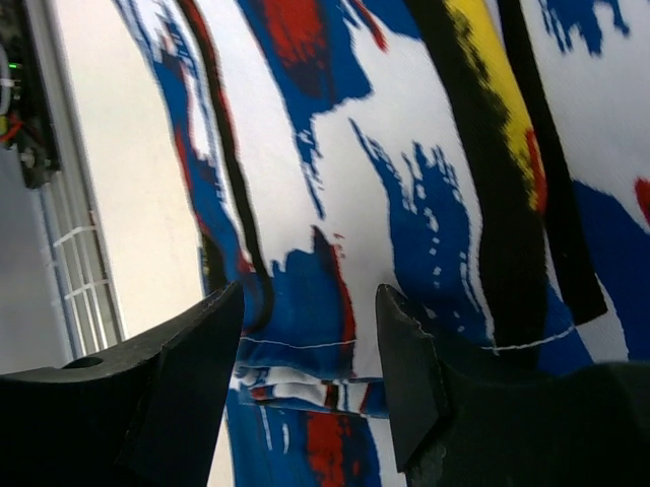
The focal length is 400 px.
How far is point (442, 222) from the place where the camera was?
126mm

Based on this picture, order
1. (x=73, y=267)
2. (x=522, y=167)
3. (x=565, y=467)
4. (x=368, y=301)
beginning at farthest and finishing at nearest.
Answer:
(x=73, y=267) > (x=368, y=301) > (x=522, y=167) > (x=565, y=467)

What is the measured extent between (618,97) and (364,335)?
4.30 inches

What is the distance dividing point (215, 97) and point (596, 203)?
15.6cm

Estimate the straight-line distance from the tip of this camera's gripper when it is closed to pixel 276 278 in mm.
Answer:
32

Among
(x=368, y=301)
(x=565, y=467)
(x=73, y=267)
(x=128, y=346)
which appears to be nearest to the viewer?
(x=565, y=467)

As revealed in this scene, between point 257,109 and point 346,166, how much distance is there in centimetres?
5.2

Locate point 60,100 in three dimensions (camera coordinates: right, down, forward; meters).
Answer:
(-0.228, -0.121, 0.344)

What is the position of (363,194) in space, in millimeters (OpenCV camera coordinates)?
(15, -17, 146)

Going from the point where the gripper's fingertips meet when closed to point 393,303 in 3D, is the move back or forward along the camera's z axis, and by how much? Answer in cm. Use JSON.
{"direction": "back", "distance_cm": 3.1}

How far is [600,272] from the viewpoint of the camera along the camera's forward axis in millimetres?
104

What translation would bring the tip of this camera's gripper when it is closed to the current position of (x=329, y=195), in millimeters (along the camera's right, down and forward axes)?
(9, -35, 7)

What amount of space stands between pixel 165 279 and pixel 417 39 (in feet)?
0.721

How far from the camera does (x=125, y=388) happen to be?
62mm

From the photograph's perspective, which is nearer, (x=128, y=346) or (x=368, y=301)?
(x=128, y=346)

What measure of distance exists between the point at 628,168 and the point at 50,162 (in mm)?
425

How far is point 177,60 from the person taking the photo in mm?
192

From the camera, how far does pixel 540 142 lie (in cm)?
10.8

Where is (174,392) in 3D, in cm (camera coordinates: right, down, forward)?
(-3.0, 3.1, 8.1)

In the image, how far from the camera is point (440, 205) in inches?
4.95

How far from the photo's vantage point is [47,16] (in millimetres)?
344

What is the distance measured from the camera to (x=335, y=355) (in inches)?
6.35

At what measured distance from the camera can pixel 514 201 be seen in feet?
0.369

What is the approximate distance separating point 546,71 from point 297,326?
0.128 m

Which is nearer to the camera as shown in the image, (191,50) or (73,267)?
(191,50)

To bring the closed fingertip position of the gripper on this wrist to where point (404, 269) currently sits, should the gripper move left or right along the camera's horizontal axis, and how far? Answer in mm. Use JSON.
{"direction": "right", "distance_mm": 35}

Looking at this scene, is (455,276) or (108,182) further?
(108,182)
